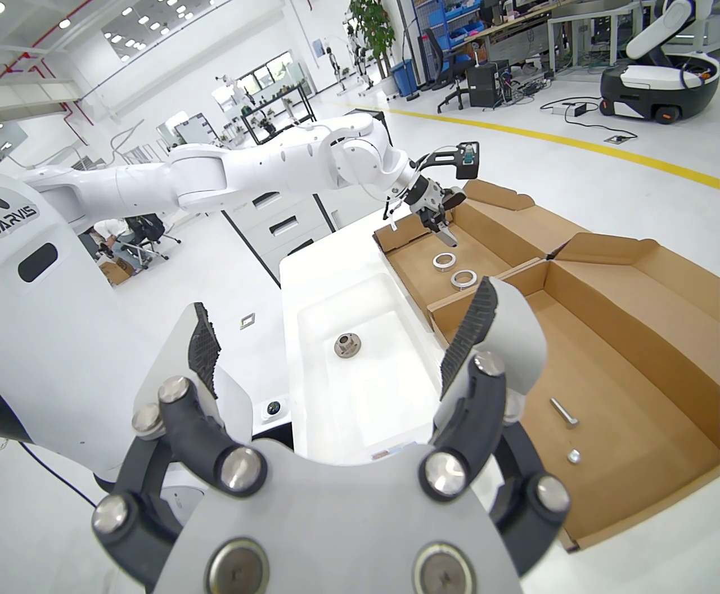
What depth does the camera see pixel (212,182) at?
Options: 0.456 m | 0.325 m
0.456 m
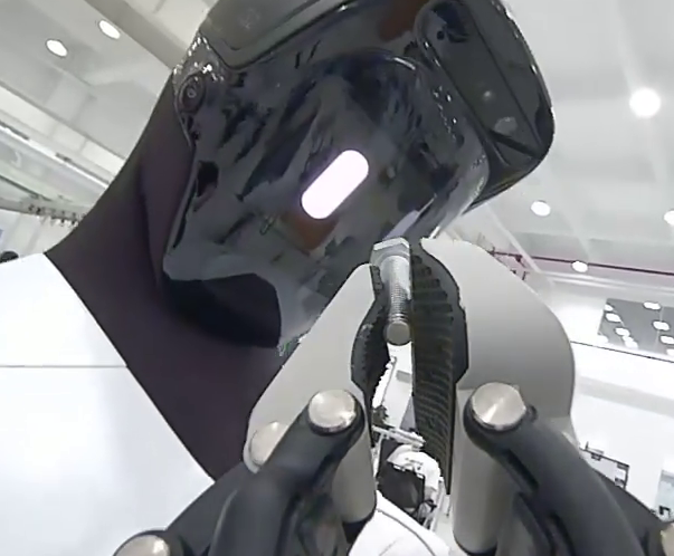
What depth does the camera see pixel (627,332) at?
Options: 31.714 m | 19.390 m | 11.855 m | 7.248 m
7.248 m
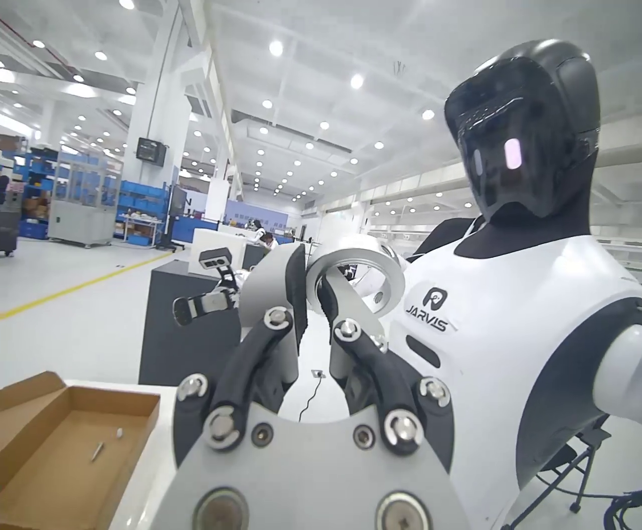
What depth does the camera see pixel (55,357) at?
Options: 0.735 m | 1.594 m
1.594 m
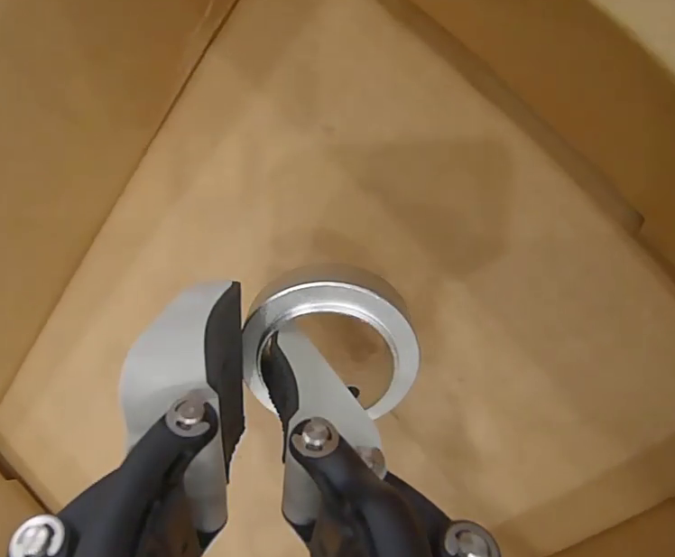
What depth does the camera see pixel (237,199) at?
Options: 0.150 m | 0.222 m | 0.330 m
0.150 m
